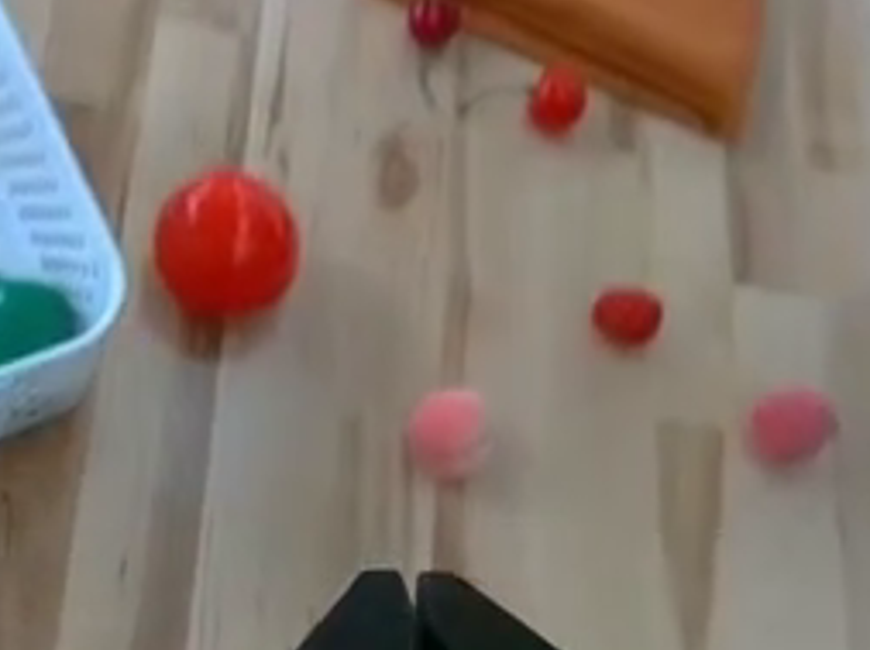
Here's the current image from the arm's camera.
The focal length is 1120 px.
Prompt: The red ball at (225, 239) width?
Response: 2.0 inches.

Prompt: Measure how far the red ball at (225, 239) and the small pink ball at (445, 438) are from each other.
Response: 4.3 inches.

